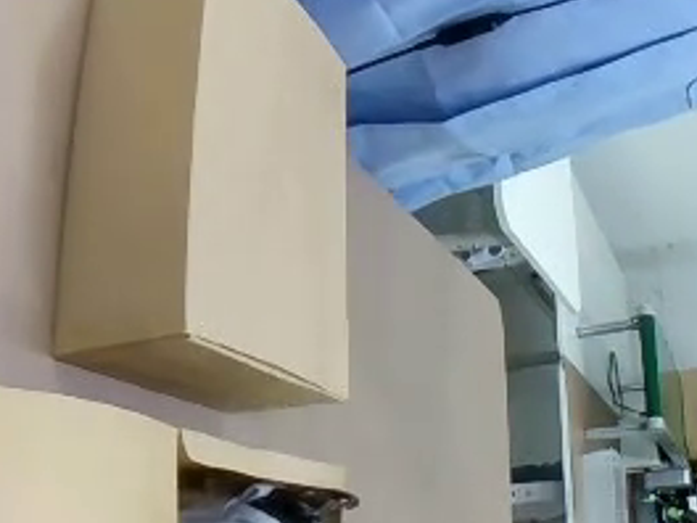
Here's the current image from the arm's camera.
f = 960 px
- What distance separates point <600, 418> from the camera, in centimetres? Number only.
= 221.6
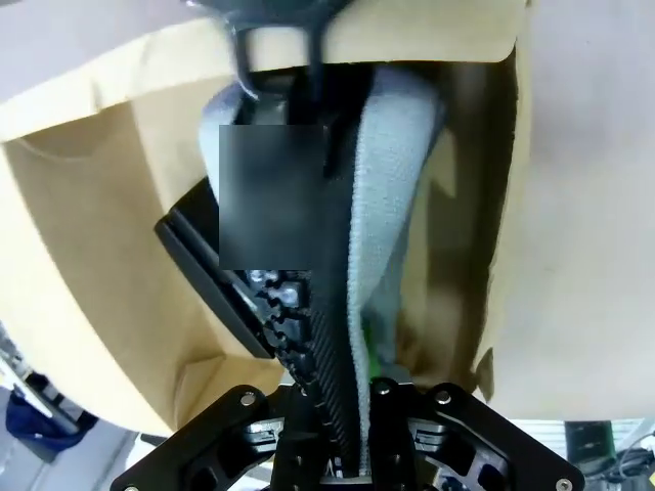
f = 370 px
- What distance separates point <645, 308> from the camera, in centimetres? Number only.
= 16.6
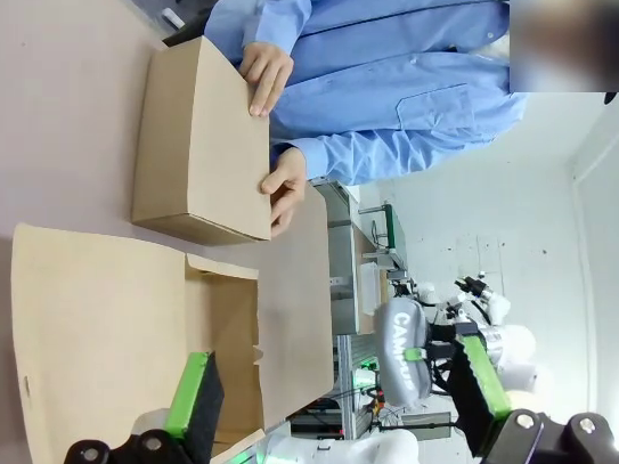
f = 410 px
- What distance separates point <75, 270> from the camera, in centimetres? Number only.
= 28.2
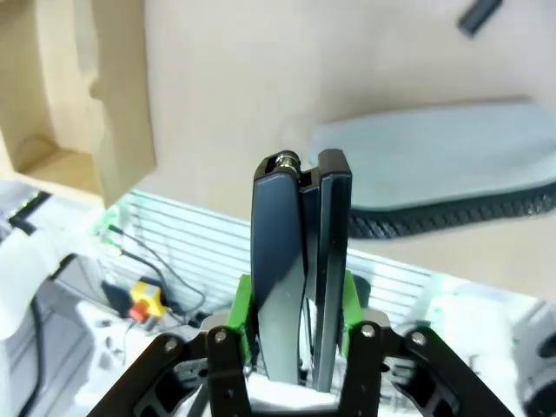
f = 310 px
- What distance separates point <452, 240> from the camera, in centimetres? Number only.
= 28.1
